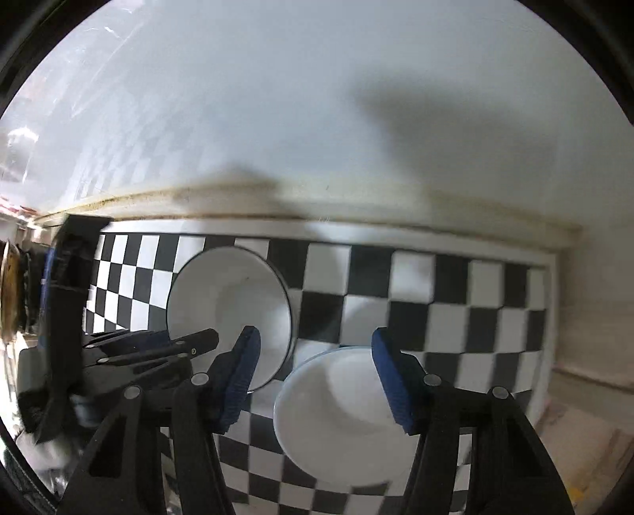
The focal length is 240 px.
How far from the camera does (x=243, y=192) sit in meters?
0.191

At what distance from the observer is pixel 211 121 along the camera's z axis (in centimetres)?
11.5

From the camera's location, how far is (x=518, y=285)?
19.6 cm

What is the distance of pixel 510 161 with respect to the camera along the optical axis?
103 mm

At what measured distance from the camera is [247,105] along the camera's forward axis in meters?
0.103

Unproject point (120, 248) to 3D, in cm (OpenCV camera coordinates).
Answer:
(-28.2, -2.7, 27.1)

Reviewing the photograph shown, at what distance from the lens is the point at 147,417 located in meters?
0.054

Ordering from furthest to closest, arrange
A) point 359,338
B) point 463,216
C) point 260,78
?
point 359,338 → point 463,216 → point 260,78

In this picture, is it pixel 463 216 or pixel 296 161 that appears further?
pixel 463 216

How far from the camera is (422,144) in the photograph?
11.4cm

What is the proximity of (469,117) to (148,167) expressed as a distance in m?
0.234

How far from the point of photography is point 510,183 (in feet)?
0.400

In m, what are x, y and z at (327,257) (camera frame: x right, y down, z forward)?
(0.011, -0.010, 0.227)

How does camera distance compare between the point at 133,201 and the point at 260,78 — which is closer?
the point at 260,78

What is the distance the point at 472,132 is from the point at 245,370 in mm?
156

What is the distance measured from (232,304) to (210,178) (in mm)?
121

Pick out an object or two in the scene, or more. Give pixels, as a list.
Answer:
- white plate [340,416]

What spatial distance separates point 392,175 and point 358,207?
2.00 inches
